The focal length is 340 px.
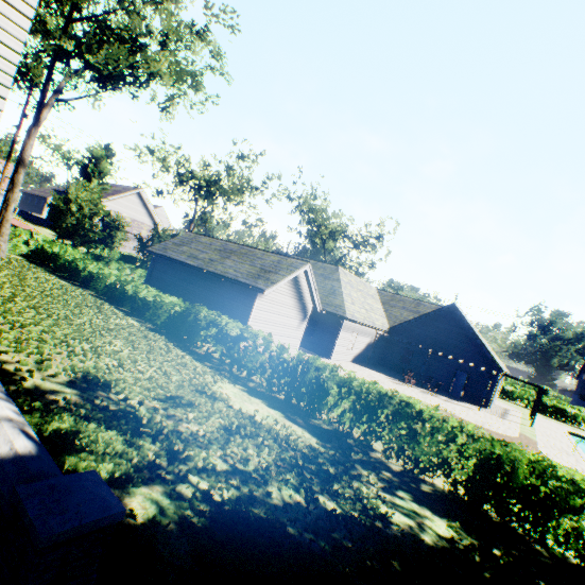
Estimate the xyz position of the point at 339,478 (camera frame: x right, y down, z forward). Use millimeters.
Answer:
(1006, 3985, 7077)

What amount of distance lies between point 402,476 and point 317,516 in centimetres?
477

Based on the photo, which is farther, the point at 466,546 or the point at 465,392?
the point at 465,392

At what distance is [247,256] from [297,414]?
12.2 m

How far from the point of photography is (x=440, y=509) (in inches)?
295

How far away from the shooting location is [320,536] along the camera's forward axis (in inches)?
179

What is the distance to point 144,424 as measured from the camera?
5.30 m

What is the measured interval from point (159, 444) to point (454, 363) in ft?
97.8

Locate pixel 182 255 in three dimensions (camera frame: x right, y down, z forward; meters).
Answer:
(-7.04, -2.34, 22.06)

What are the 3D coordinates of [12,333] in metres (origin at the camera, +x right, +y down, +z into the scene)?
(-5.35, 0.80, 6.60)

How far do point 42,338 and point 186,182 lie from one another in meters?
30.8

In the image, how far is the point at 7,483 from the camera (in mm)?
2178

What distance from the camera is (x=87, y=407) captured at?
16.2 ft

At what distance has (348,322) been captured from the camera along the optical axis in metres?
26.1

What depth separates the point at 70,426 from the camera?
4300 millimetres

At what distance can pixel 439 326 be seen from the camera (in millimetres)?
30922

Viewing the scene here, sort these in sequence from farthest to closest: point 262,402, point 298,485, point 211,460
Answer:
point 262,402 → point 298,485 → point 211,460

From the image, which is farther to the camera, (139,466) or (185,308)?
(185,308)

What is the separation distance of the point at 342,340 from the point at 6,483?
2470 cm

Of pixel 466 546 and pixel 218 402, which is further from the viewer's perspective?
pixel 218 402

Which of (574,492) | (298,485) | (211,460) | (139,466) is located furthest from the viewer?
(574,492)

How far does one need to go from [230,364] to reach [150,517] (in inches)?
376

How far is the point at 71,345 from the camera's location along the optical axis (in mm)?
7437
